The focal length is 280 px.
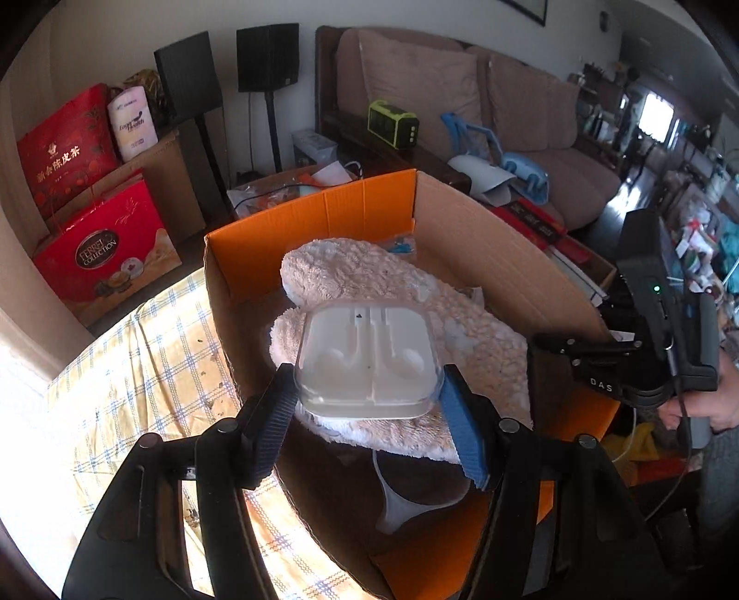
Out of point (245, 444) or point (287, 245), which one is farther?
point (287, 245)

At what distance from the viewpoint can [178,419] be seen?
205 mm

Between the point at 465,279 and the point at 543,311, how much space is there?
0.100 metres

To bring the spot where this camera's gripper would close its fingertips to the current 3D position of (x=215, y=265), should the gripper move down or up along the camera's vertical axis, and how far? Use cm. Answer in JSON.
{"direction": "up", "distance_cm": 6.4}

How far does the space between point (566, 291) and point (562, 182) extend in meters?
1.219

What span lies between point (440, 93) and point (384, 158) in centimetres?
47.4

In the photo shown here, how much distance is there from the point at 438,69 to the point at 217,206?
0.918 metres

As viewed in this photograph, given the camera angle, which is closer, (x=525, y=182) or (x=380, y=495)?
(x=380, y=495)

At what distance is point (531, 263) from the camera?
0.235m

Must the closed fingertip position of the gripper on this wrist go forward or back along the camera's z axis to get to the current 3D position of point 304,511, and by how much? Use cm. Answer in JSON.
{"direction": "back", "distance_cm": 2.7}

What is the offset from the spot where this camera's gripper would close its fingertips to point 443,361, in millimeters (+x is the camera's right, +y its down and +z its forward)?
(55, 11, 66)

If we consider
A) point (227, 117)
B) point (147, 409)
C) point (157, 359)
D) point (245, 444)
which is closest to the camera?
point (245, 444)

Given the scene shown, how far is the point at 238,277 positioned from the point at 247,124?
83.2cm

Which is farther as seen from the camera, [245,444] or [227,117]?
[227,117]

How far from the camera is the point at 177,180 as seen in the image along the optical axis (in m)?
0.510

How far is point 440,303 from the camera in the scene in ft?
0.758

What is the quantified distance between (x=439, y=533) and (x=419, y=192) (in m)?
0.340

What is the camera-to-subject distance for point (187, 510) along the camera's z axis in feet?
0.501

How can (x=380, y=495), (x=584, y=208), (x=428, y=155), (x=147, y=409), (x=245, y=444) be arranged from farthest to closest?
(x=584, y=208), (x=428, y=155), (x=147, y=409), (x=380, y=495), (x=245, y=444)

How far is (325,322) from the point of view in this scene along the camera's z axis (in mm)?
132

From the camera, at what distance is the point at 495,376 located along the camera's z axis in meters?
0.191

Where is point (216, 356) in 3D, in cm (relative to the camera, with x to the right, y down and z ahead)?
(-14.8, 5.8, 25.0)

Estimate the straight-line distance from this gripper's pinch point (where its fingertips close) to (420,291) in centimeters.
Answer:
11.5

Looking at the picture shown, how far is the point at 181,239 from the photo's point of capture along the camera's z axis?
611 millimetres

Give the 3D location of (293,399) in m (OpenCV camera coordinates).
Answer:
(-0.029, 0.040, 0.104)

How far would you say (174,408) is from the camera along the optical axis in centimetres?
21.1

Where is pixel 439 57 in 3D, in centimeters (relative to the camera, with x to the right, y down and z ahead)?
(27.2, -89.8, 75.6)
